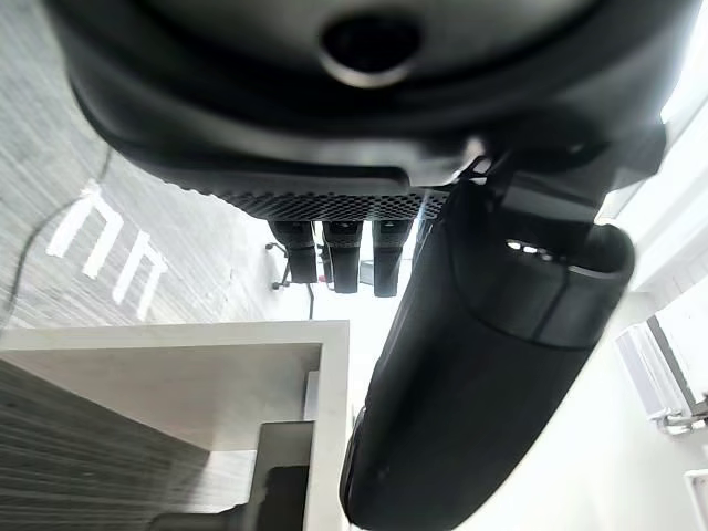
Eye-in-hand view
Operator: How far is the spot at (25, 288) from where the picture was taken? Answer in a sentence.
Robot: The spot at (25, 288) is at a depth of 71.1 centimetres.
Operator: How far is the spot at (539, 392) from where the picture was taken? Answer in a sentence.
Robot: The spot at (539, 392) is at a depth of 6.4 centimetres.
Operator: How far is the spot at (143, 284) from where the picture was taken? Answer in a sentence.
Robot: The spot at (143, 284) is at a depth of 108.1 centimetres.
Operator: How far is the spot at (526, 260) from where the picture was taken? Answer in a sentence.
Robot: The spot at (526, 260) is at a depth of 5.6 centimetres.
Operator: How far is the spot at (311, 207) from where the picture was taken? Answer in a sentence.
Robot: The spot at (311, 207) is at a depth of 8.4 centimetres.
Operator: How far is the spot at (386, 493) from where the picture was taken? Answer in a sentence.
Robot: The spot at (386, 493) is at a depth of 7.9 centimetres.
